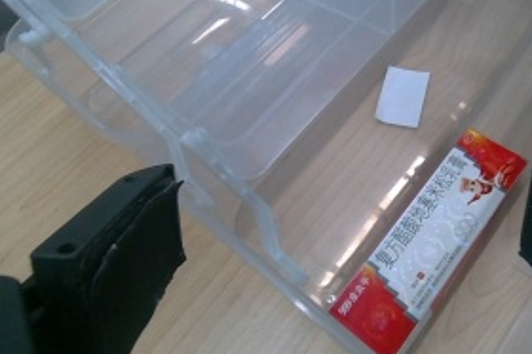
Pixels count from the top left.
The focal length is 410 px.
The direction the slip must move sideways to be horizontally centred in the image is left.
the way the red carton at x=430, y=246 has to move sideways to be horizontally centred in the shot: left.
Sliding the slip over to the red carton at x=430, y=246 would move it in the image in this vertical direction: down.
